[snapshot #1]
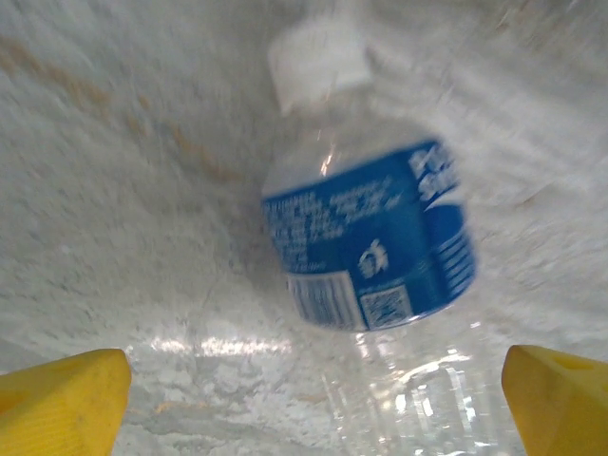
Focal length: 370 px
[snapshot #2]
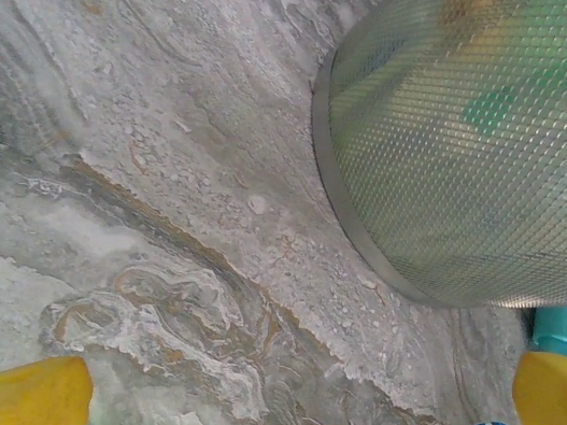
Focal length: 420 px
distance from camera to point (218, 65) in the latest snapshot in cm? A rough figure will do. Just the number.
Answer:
23
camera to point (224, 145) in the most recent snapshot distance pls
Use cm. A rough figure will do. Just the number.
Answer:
22
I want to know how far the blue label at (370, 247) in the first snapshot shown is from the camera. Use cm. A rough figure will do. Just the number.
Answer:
10
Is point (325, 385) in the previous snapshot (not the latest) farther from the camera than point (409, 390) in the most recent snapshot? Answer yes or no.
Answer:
no
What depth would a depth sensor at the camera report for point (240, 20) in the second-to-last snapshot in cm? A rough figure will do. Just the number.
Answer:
14
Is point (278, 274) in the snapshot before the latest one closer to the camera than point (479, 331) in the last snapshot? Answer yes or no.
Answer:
yes
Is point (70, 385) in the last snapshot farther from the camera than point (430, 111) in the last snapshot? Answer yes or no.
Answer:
no
